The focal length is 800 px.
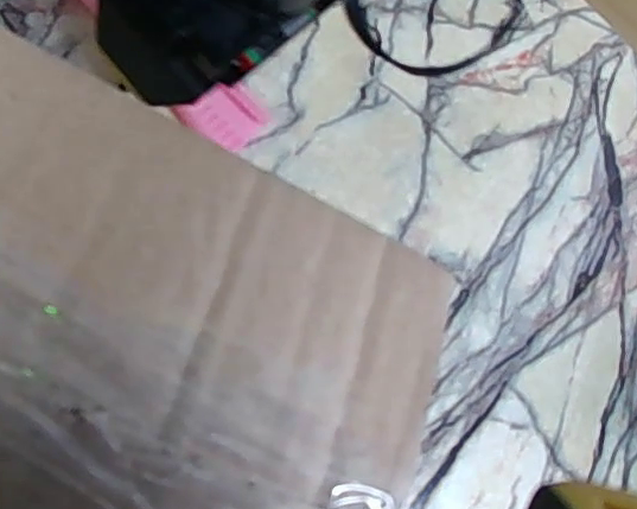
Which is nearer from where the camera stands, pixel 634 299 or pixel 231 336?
pixel 231 336

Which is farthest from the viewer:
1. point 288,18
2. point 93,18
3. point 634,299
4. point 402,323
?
point 634,299

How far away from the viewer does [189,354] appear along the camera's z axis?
0.475ft

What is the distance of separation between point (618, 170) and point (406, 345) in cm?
36.2

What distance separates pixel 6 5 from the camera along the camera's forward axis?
12.89 inches

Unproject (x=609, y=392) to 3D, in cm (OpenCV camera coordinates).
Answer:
(16.6, 8.2, 42.4)

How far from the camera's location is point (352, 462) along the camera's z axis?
0.501 ft

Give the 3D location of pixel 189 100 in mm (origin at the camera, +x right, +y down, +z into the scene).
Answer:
(-47, -56, 283)

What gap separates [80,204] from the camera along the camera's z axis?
0.145m

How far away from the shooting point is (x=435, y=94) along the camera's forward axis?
1.397ft

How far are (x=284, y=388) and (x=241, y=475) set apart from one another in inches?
0.78

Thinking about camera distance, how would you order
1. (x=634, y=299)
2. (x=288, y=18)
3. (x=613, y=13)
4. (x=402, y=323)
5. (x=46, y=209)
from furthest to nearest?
(x=613, y=13) > (x=634, y=299) > (x=288, y=18) > (x=402, y=323) > (x=46, y=209)

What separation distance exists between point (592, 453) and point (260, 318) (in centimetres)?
31.5

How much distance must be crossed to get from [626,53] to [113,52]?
393 mm

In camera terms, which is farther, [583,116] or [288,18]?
[583,116]

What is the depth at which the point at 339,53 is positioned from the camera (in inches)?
15.88

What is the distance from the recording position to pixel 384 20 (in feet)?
1.397

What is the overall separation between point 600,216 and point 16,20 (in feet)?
1.131

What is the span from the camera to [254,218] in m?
0.165

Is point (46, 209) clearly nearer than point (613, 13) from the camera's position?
Yes

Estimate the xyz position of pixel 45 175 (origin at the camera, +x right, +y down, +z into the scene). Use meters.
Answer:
(-0.052, -0.014, 0.144)

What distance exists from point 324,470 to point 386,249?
0.055 metres

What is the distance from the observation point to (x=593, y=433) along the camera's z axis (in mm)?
410
